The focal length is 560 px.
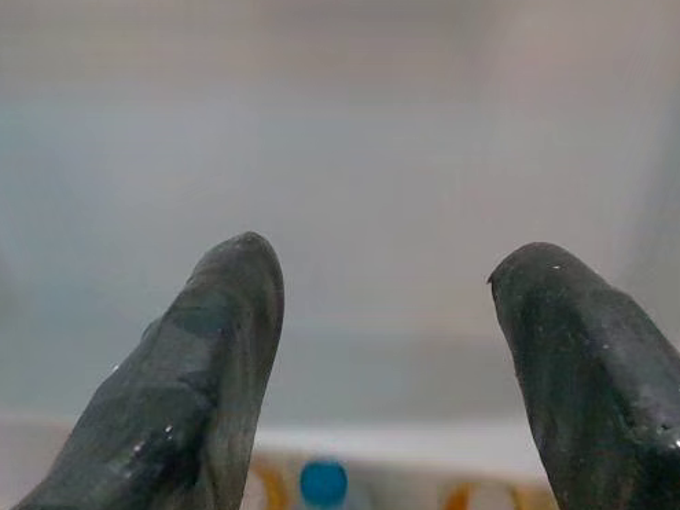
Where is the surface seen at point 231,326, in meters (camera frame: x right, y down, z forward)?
(-0.014, 0.009, 0.070)

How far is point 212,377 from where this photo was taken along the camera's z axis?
6.2 cm

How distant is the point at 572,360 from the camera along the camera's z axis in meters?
0.069

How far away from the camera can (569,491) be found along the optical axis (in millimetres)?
72

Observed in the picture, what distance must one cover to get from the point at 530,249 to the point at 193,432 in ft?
0.202

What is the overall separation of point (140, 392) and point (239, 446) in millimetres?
18

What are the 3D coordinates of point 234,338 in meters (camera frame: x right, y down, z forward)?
(-0.013, 0.010, 0.069)

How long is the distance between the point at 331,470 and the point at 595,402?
31.8 centimetres

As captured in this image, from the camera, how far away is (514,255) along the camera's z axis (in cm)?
9.8

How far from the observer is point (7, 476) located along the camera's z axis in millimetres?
309

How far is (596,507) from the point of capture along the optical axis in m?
0.066

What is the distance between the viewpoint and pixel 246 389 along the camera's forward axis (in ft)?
0.243

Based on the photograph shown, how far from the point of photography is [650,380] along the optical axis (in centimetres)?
5.9

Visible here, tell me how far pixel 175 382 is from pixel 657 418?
0.051m

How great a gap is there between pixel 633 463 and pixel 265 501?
385mm

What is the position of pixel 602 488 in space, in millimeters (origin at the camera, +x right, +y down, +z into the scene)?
(30, 27, 64)

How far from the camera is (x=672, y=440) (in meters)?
0.055

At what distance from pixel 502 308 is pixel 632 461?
1.57 inches
